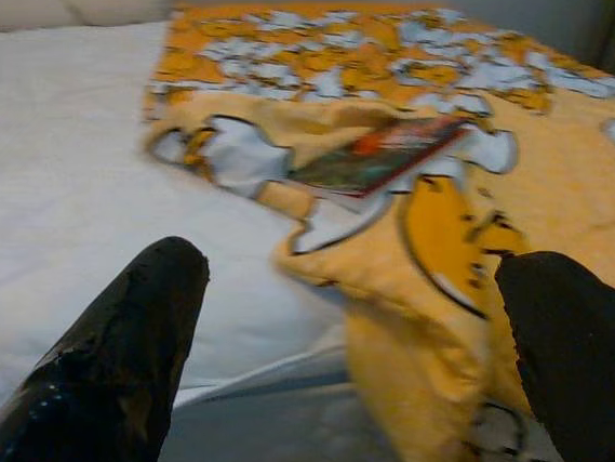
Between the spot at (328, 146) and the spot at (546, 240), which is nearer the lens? spot at (546, 240)
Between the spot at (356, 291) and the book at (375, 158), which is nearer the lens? spot at (356, 291)
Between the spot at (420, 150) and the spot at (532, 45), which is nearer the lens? spot at (420, 150)
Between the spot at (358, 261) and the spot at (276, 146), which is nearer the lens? spot at (358, 261)
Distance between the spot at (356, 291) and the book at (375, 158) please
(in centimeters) 18.3
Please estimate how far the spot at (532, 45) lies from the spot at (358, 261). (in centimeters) 87.4
